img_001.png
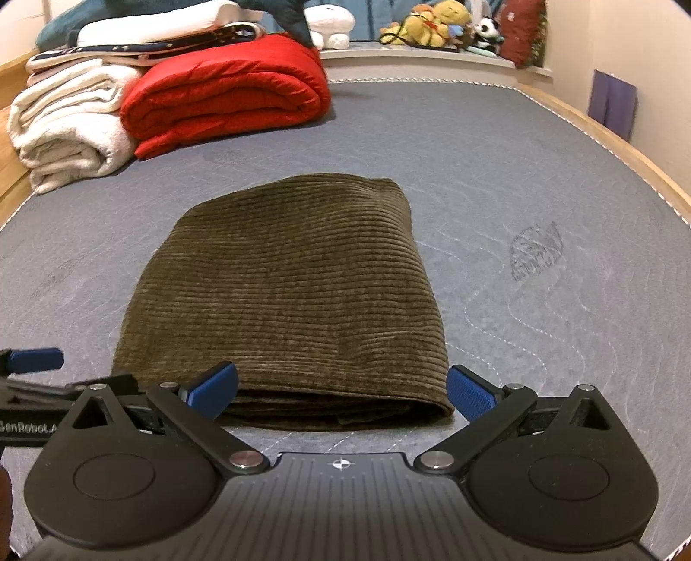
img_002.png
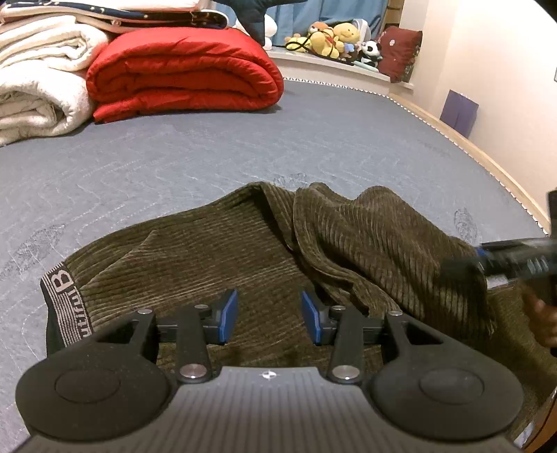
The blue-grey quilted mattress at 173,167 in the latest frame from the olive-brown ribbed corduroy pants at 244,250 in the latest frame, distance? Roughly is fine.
243 millimetres
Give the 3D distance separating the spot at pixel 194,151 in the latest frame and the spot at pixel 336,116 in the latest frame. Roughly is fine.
519 millimetres
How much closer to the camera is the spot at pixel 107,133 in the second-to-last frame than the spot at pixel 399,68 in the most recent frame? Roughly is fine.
483 millimetres
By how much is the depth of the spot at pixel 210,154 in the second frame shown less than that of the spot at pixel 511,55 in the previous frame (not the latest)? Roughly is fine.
457 millimetres
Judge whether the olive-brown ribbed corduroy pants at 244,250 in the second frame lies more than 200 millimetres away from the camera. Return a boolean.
true
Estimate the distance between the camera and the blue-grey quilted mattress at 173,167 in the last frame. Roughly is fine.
430 millimetres
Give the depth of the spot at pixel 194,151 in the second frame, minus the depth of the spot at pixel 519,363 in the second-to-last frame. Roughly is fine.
221 millimetres
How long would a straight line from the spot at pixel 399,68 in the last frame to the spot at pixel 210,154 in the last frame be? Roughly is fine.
1289 millimetres
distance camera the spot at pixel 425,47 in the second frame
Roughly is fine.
994 millimetres
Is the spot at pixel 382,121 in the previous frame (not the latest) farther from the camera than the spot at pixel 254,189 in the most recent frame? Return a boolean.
true
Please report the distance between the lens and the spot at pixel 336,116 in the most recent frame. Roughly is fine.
770 millimetres
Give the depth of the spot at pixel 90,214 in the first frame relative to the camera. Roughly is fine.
539 millimetres
